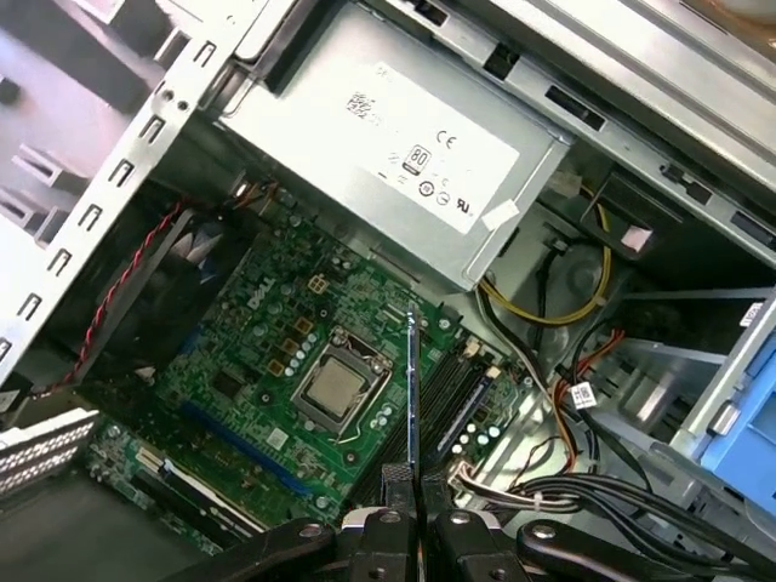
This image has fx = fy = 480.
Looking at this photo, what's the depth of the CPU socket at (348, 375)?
It's roughly 13.5 inches from the lens.
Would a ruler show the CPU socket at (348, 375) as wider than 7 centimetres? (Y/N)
N
